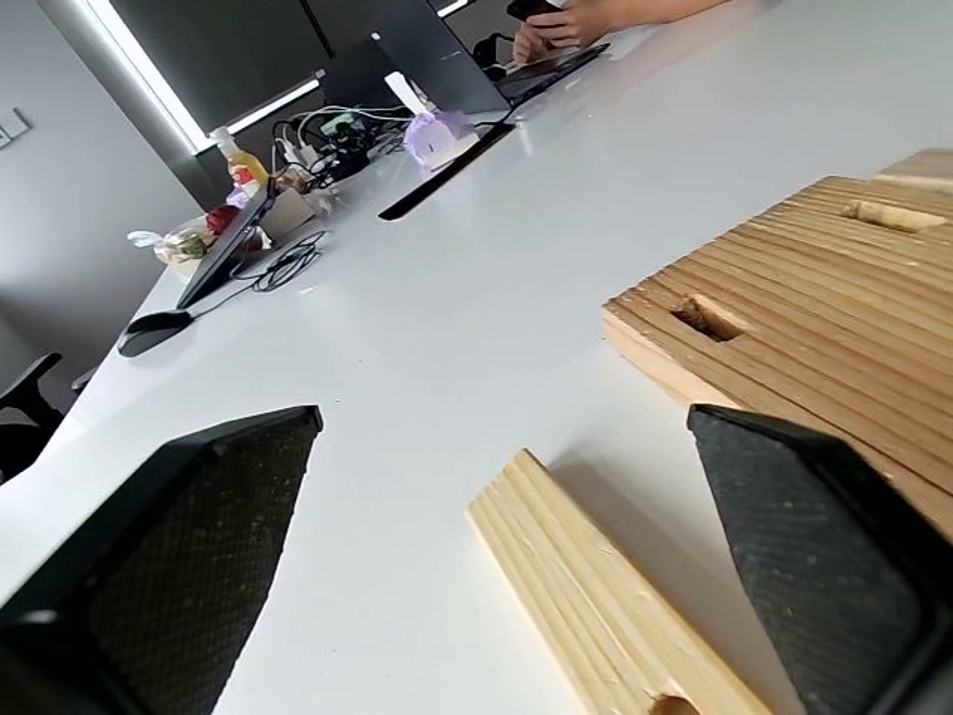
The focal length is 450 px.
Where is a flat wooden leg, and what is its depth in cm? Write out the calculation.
Location: (611, 595)
Opposite edges: (558, 664), (648, 581)
Size in the image = sqrt((648 - 558)^2 + (664 - 581)^2) = 122 px
Real size ≈ 3.3 cm
Distance from the camera = focal length * real size / size in the image = 450 * 3.3 / 122 = 12.2 cm
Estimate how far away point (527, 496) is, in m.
0.165
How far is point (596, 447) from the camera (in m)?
0.193
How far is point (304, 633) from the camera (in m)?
0.186
